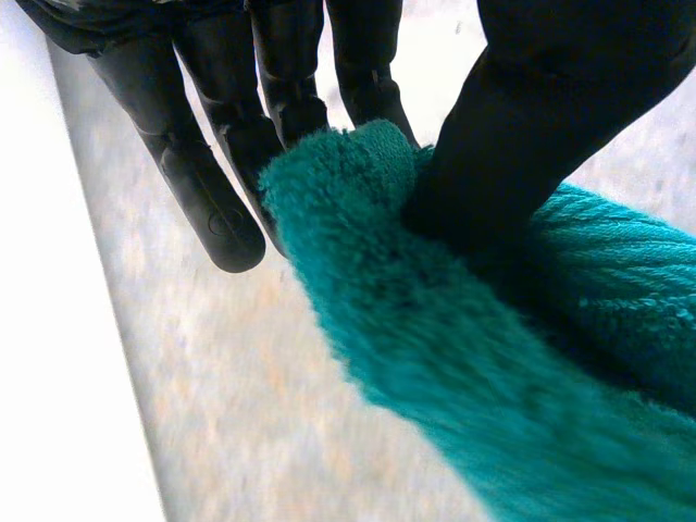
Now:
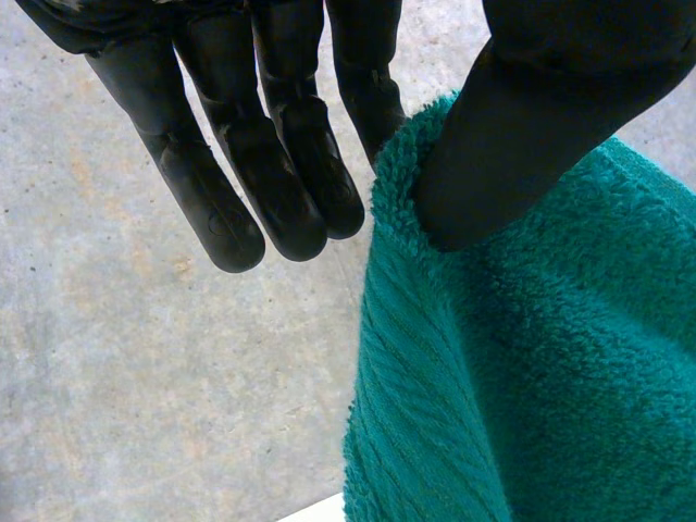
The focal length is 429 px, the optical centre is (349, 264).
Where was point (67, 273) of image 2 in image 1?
[274, 484]
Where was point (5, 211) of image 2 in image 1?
[217, 427]
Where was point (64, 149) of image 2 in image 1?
[258, 357]
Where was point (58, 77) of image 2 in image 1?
[245, 291]
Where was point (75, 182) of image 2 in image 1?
[270, 387]
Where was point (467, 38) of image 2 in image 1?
[627, 149]
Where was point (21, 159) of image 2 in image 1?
[224, 373]
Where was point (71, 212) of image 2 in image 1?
[270, 419]
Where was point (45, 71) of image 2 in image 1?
[235, 288]
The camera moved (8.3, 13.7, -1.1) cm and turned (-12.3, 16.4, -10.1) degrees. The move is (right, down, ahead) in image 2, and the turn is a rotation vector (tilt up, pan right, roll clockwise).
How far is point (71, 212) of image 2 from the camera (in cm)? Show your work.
Match in image 1: (270, 419)
Lens distortion: small
Without the rotation = (270, 419) rotated by (12.3, -16.4, 10.1) degrees = (120, 304)
Parallax in y = 304 - 212 = 92 px
Pixels from centre = 304 - 264 = 40 px
Depth = (focal length * move down - pixels from centre * move ahead) / parallax = (429 * 13.7 - 40 * (-1.1)) / 92 = (5877.3 - (-44)) / 92 = 5921.3 / 92 = 64.4 cm
